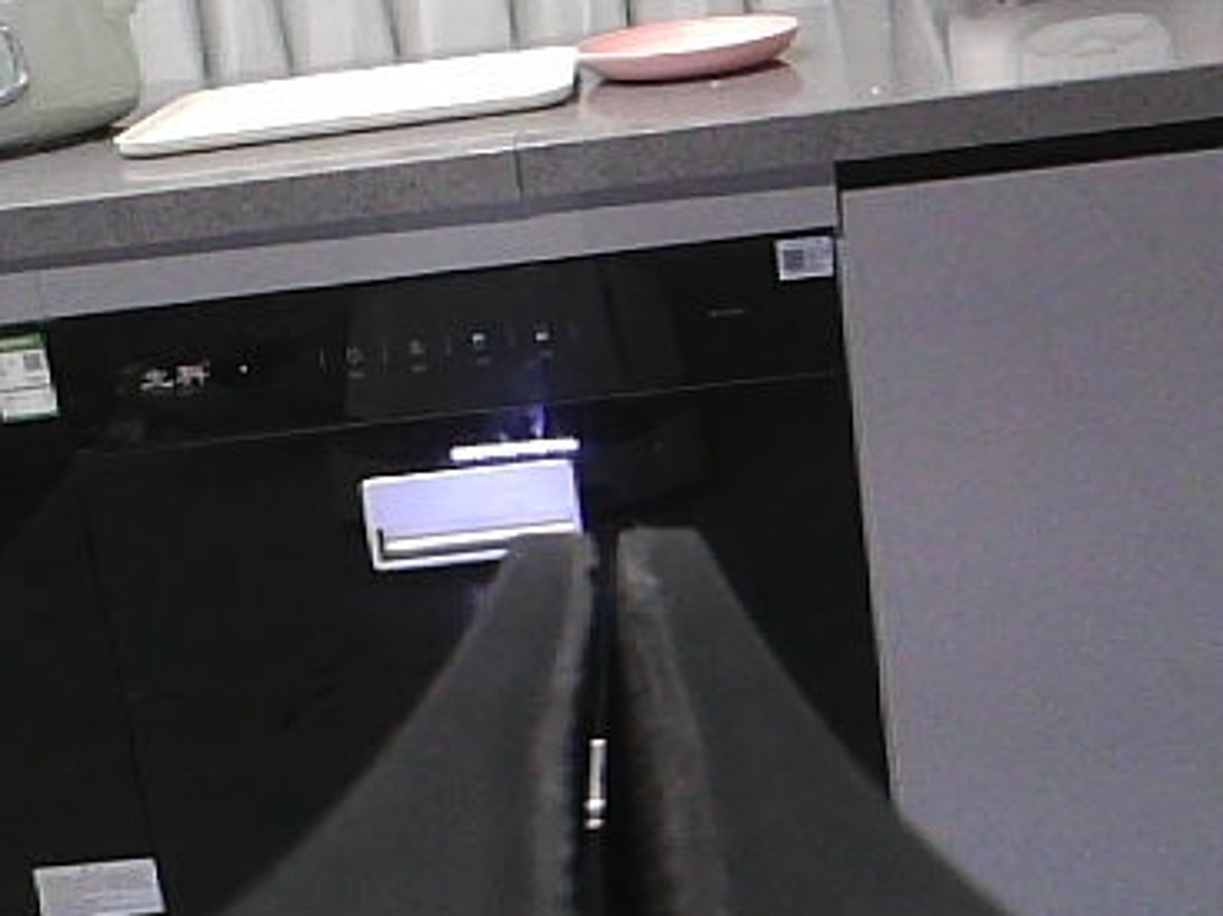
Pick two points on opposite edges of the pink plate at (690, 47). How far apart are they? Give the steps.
Physical size ≈ 18.1 cm
Edges: (578, 59), (790, 38)
Apparent size = sqrt((790 - 578)^2 + (59 - 38)^2) = 213 px
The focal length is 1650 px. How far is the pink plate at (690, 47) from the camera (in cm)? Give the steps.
Distance from the camera = focal length * physical size / apparent size = 1650 * 18.1 / 213 = 140.2 cm
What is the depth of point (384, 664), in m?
1.310
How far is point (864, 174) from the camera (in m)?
1.194
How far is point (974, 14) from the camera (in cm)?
155.4
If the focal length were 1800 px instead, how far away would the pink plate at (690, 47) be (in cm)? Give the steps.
Distance from the camera = focal length * physical size / apparent size = 1800 * 18.1 / 213 = 153.0 cm
